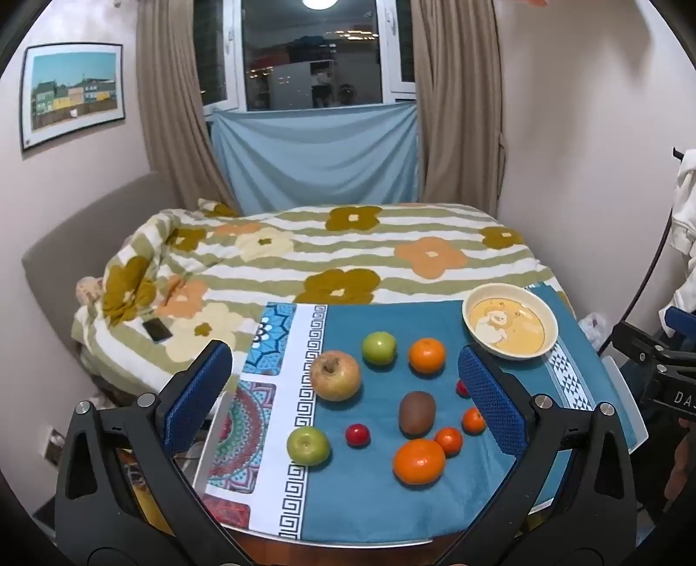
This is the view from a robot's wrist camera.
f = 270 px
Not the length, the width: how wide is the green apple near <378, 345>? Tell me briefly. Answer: Around 5.2 centimeters across.
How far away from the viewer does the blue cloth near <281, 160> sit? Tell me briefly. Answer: Roughly 156.6 centimeters.
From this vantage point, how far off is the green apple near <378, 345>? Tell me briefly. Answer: About 38.3 centimeters from the camera.
